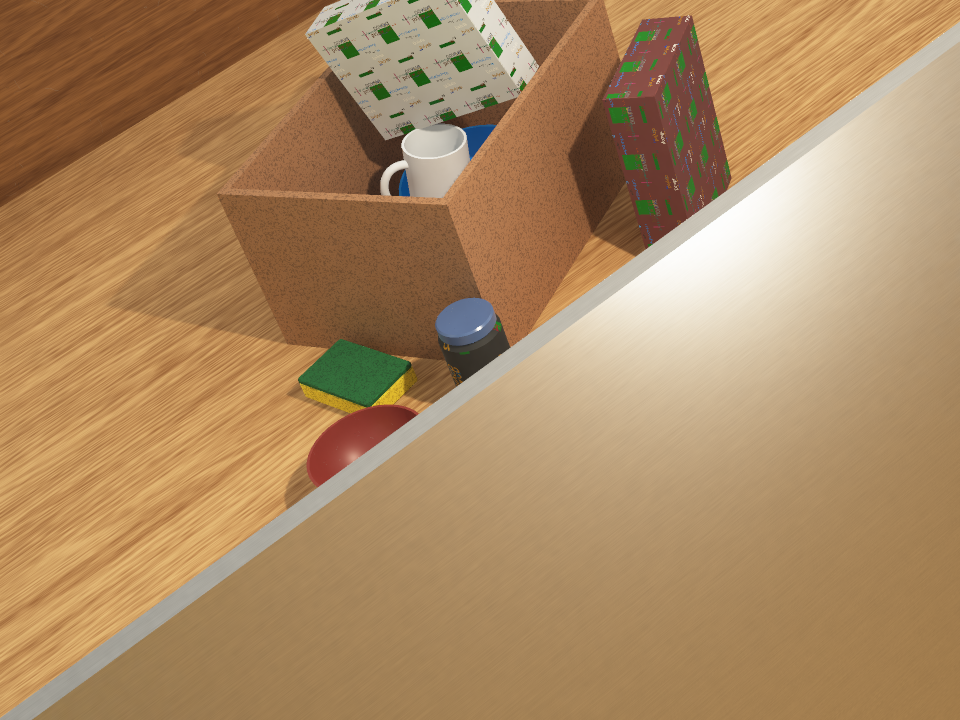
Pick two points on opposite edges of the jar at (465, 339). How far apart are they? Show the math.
Actual span ≈ 6.7 cm
Opposite edges: (441, 349), (501, 325)
Apparent span = sqrt((501 - 441)^2 + (349 - 325)^2) = 65 px
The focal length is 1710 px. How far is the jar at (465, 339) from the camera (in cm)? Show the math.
Distance from the camera = focal length * actual span / apparent span = 1710 * 6.7 / 65 = 176.3 cm
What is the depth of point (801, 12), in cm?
224.2
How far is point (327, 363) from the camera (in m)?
1.908
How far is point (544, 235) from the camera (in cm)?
190.0
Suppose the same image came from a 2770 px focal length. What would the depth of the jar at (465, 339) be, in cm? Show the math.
Distance from the camera = focal length * actual span / apparent span = 2770 * 6.7 / 65 = 285.5 cm
